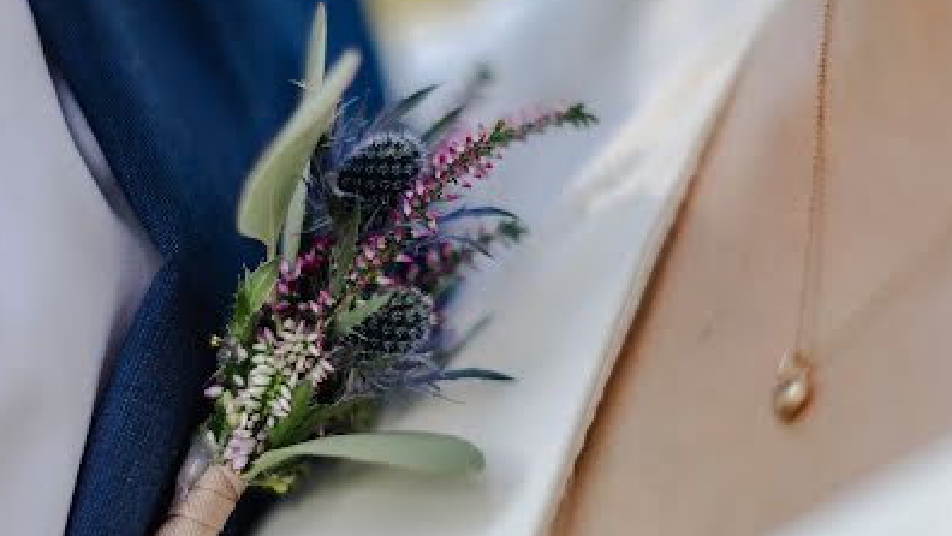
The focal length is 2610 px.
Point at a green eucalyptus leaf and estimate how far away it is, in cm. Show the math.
Position in the image: (383, 453)
Edge pixels: (256, 462), (482, 453)
Apparent size = √((482 − 256)² + (462 − 453)²) = 226 px
Actual size ≈ 4.1 cm
Depth = focal length × actual size ÷ apparent size = 2610 × 4.1 ÷ 226 = 47.3 cm
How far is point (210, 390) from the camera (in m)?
0.481
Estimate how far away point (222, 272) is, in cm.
51.0
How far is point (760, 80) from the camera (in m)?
0.539
